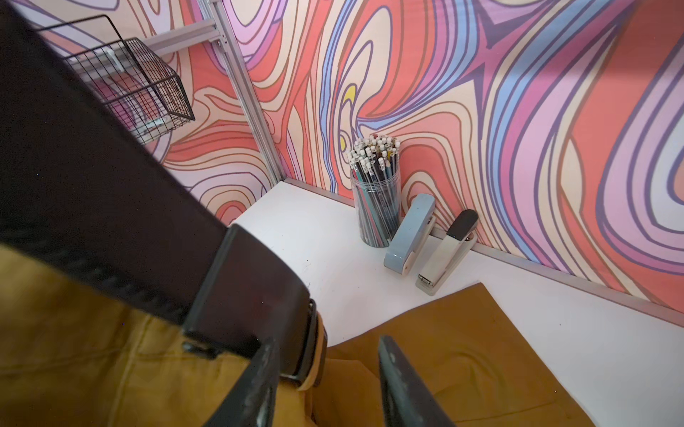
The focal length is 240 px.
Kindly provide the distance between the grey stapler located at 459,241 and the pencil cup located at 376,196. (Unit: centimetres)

15.3cm

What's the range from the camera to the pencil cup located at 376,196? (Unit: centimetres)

40.2cm

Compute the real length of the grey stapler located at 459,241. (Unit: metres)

0.155m

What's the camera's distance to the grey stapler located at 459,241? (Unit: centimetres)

39.3cm

